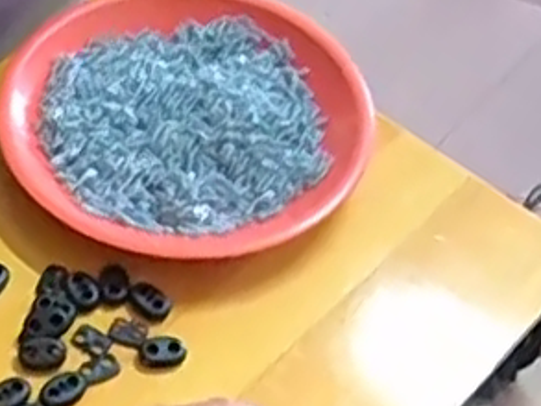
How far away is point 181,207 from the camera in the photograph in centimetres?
52.3

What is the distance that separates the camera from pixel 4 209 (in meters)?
0.52

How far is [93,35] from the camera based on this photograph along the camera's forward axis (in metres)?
0.59

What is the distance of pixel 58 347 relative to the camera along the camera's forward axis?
18.48 inches

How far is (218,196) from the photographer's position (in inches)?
20.94

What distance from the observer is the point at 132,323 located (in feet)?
1.59

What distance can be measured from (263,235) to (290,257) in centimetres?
1.8

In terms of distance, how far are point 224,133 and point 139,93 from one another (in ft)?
0.17

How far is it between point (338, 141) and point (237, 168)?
0.06 m

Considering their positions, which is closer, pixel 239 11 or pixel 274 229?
pixel 274 229

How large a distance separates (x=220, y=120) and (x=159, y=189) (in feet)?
0.17

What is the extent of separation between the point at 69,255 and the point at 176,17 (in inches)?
6.67

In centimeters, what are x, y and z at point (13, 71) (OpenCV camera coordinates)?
(-13.9, -7.2, 55.4)

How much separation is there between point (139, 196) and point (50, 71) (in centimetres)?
9.9

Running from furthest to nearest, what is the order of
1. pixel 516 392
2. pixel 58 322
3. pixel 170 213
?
1. pixel 516 392
2. pixel 170 213
3. pixel 58 322

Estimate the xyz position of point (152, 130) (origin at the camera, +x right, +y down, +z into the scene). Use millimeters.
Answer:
(-62, -39, 544)

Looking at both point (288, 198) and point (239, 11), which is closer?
point (288, 198)

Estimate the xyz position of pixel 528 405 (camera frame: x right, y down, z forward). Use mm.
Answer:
(194, 153, 800)

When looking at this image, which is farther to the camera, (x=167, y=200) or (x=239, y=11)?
(x=239, y=11)

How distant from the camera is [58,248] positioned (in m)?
0.51

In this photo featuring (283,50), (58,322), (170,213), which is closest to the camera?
(58,322)

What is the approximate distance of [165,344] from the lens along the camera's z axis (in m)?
0.47

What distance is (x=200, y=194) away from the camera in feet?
1.74
